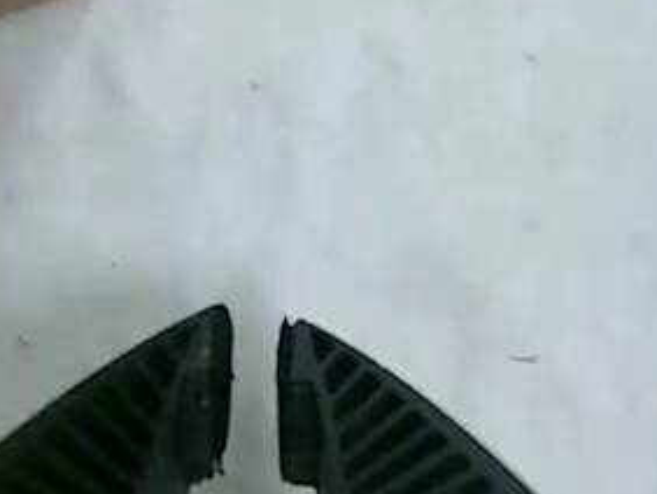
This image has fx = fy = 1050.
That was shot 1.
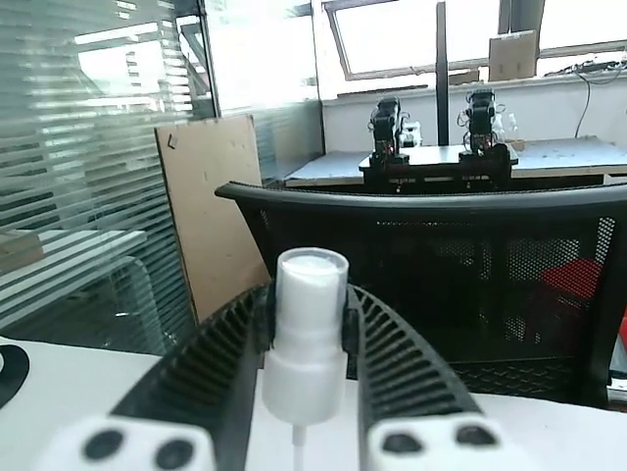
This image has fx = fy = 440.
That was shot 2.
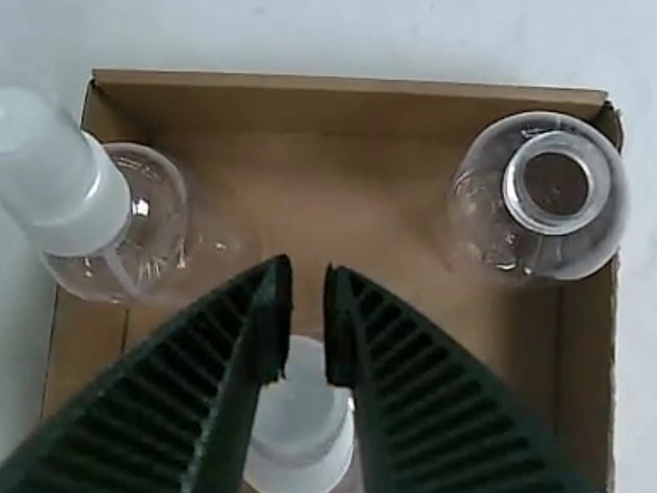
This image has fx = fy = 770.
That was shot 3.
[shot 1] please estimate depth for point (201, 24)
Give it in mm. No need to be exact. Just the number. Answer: 190
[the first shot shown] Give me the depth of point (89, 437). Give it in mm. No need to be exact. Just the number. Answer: 114
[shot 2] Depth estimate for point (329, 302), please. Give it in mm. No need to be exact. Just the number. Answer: 128
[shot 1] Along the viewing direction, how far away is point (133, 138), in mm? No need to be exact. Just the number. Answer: 187
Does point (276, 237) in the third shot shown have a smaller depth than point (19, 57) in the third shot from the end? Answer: No
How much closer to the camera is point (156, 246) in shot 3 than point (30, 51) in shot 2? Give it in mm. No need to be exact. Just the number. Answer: 604
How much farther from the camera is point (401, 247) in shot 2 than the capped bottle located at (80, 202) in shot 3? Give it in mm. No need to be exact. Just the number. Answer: 418
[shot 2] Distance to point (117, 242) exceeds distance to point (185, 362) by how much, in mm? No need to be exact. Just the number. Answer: 890
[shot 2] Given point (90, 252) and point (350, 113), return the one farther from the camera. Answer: point (350, 113)
